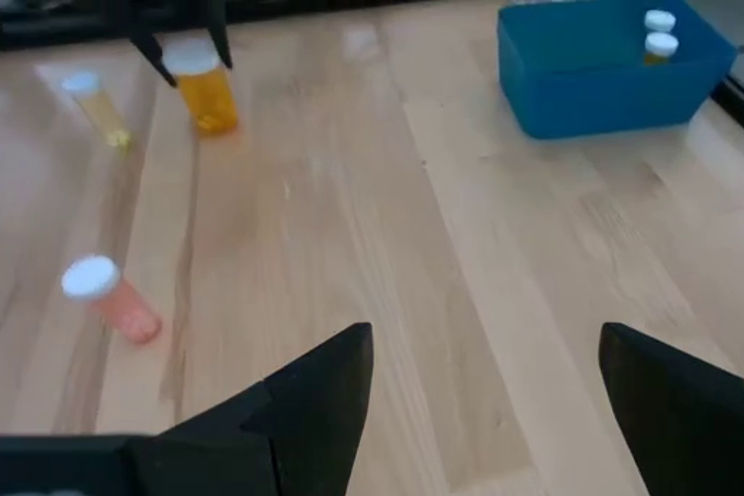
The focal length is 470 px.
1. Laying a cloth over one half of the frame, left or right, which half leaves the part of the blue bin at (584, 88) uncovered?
left
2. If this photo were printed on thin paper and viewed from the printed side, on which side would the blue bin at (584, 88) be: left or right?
right
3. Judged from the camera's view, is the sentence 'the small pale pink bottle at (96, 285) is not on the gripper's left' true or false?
false
